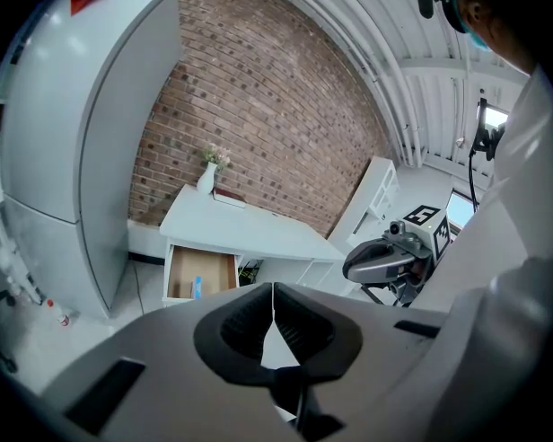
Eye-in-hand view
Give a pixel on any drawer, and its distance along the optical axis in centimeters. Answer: <216, 270>, 66.0 cm
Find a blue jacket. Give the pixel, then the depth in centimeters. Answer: I don't see any blue jacket in this image.
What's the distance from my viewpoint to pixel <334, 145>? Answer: approx. 131.0 cm
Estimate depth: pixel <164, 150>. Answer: approx. 69.3 cm
